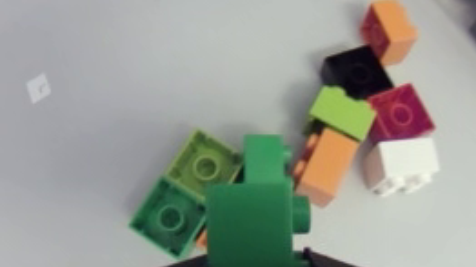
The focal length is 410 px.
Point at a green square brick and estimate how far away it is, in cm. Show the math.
Pixel: (208, 162)
Edges: (189, 191), (220, 144)
Apparent span = sqrt((220 - 189)**2 + (191 - 144)**2) = 56 px
True span ~ 3.0 cm
Distance from the camera = focal length * true span / apparent span = 410 * 3.0 / 56 = 22.0 cm
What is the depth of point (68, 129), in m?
0.235
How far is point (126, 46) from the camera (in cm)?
25.6
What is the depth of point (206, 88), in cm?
24.8
